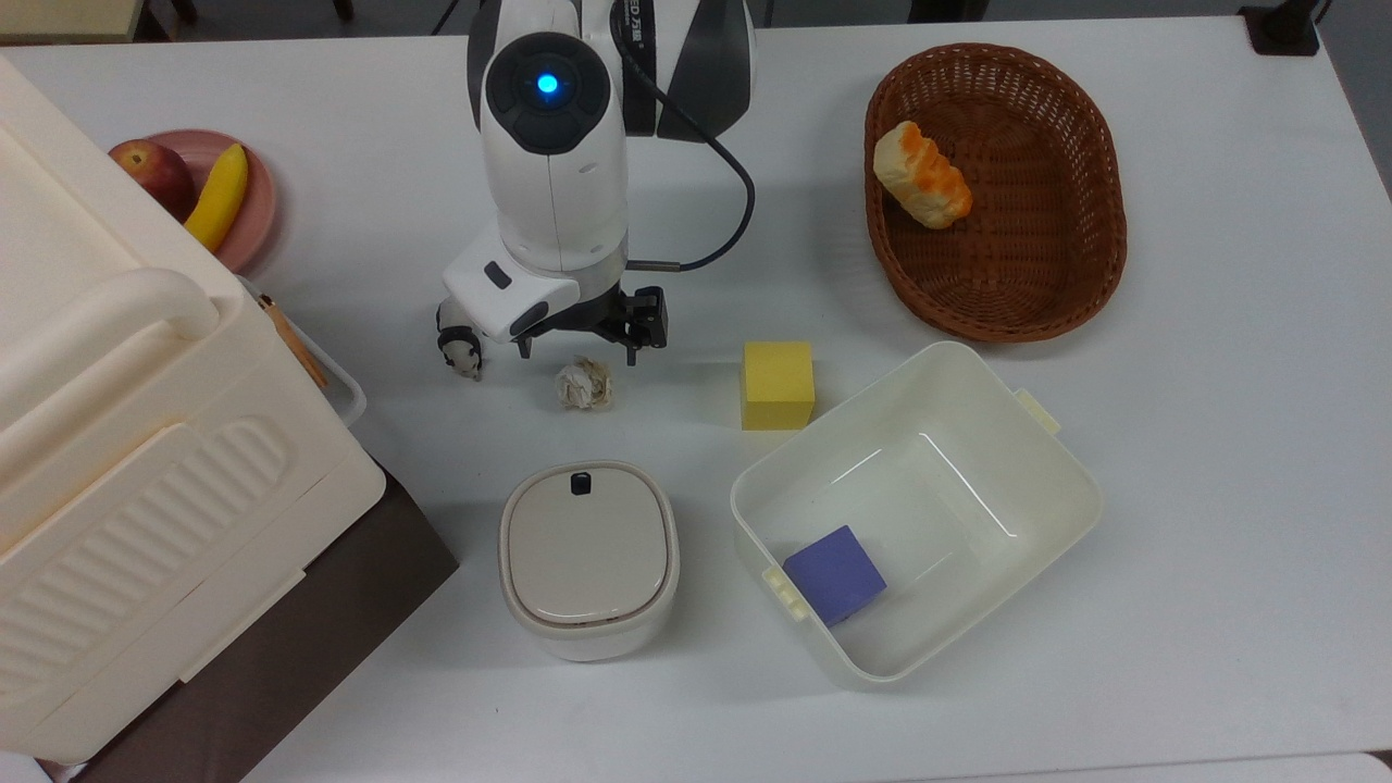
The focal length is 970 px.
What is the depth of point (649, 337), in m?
0.800
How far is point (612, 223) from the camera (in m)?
0.633
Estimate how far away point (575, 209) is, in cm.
57.9
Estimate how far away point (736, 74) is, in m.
0.615
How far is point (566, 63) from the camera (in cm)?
54.1
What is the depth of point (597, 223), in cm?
60.4
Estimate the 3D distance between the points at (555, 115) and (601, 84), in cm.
3.3
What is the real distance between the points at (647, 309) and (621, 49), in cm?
22.0
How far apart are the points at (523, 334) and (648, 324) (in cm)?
11.0
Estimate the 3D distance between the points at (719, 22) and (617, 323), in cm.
27.5
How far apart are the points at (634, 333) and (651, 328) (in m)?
0.034
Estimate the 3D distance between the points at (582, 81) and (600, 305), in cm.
21.0
